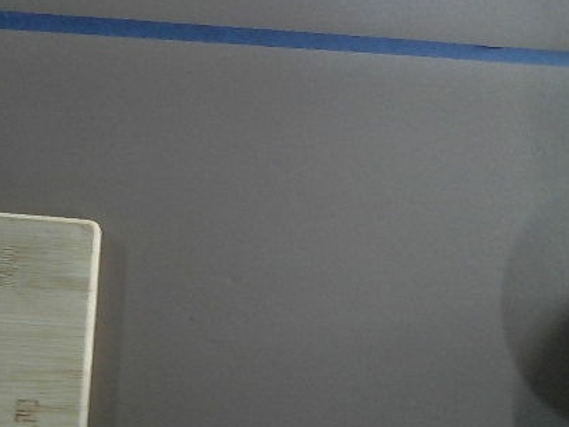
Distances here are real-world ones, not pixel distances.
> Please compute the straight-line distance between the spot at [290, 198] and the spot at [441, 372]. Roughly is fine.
13 centimeters
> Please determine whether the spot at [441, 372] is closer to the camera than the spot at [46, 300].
no
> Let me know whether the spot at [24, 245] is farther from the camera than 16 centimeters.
yes
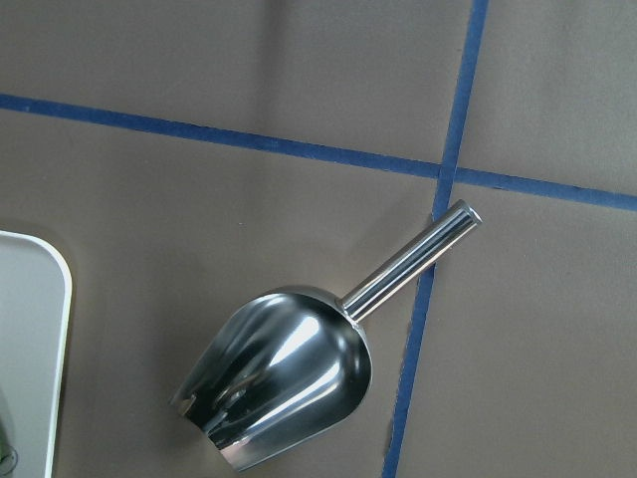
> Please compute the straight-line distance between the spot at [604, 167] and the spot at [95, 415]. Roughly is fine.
40 centimeters
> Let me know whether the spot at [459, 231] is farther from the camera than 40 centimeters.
no
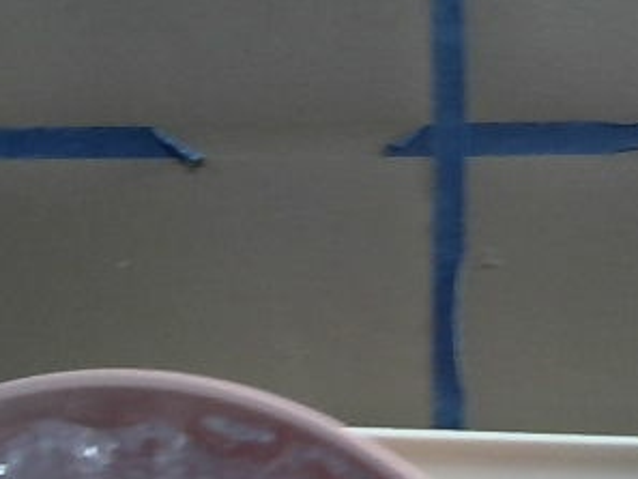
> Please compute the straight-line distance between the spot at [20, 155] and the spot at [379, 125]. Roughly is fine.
11 centimeters
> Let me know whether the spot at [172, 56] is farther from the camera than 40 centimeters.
no
